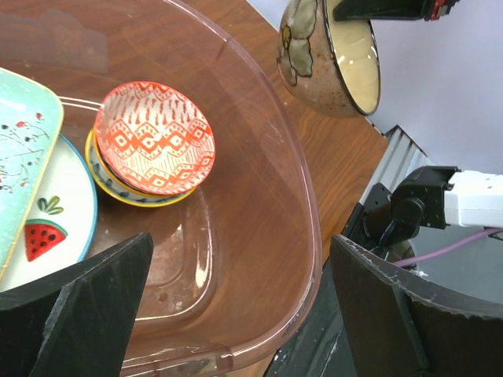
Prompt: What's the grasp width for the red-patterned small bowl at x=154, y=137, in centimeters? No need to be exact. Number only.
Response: 12

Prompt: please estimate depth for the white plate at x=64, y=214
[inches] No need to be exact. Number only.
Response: 11

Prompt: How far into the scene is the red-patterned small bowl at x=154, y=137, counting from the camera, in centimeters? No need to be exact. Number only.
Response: 34

